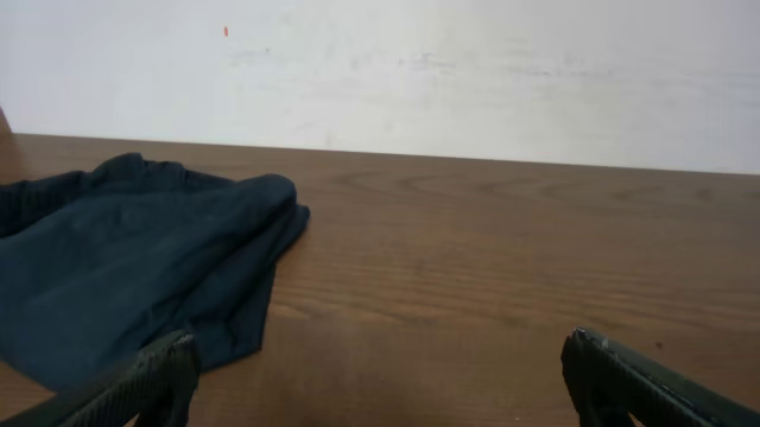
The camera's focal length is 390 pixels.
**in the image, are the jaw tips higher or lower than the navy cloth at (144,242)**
The jaw tips are lower in the image.

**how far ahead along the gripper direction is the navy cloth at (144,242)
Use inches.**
Looks like 7 in.

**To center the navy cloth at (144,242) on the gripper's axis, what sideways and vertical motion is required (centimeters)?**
Shift 19 cm to the left and 8 cm down.

